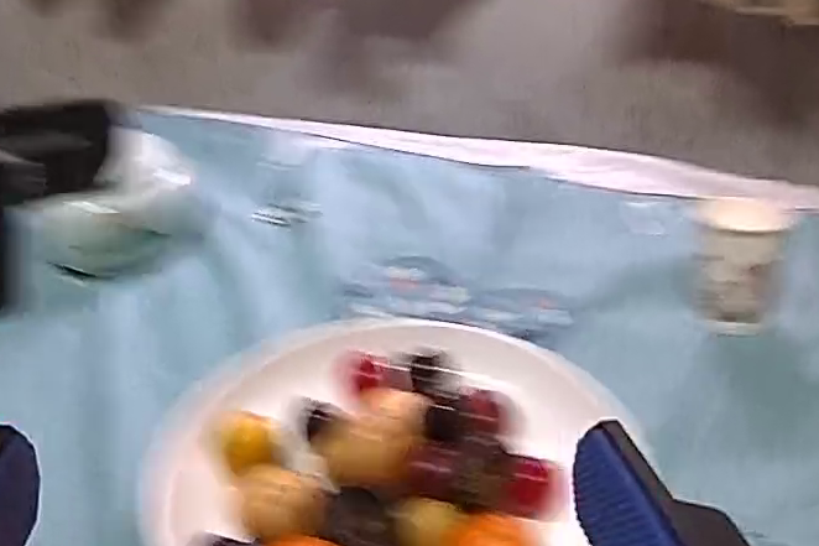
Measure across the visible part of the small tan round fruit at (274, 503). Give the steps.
Physical size ≈ 4.3 cm
Endpoints: (238, 503), (324, 503)
Size in pixels = 324 - 238 = 86 px
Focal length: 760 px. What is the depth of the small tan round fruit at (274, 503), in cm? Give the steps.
Depth = focal length × physical size / size in pixels = 760 × 4.3 / 86 = 38.0 cm
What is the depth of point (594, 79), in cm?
111.7
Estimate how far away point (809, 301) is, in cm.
48.6
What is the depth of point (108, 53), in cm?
143.8
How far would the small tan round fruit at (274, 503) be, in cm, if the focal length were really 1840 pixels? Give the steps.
Depth = focal length × physical size / size in pixels = 1840 × 4.3 / 86 = 92.0 cm
